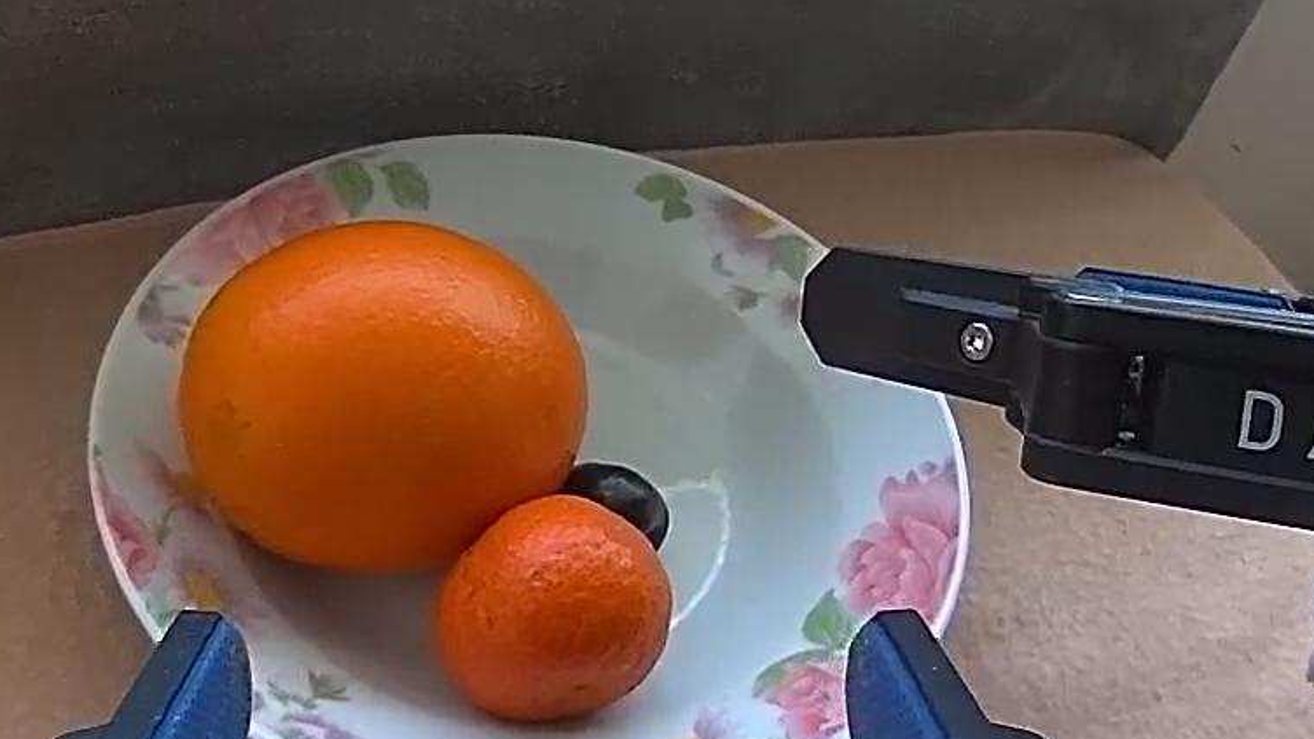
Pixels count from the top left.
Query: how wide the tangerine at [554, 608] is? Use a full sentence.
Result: To fit around the tangerine at [554, 608], the fingers should spread 1.6 inches.
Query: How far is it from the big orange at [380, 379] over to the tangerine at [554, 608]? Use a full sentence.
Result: The 3D distance between the big orange at [380, 379] and the tangerine at [554, 608] comes to 1.9 inches.
